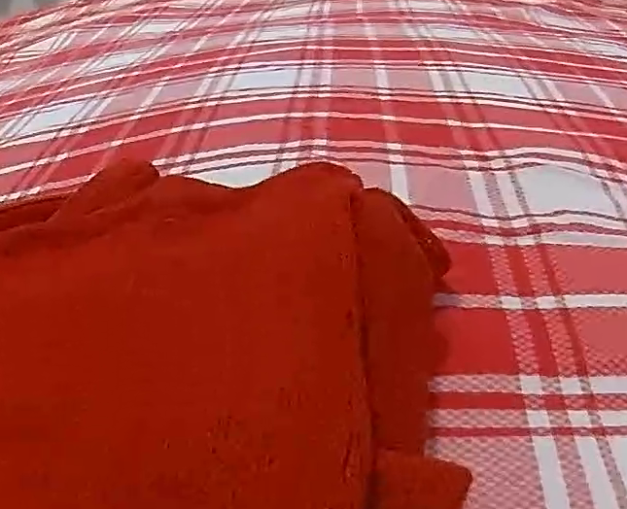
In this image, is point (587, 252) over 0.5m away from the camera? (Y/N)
N.

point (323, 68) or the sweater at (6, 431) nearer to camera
Looks like the sweater at (6, 431).

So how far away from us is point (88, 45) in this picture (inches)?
I'd say 26.4in.

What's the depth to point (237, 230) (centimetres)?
21.7cm, roughly.

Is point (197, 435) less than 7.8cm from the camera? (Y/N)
N.

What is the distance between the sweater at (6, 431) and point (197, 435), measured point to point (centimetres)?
They're about 6.2cm apart.

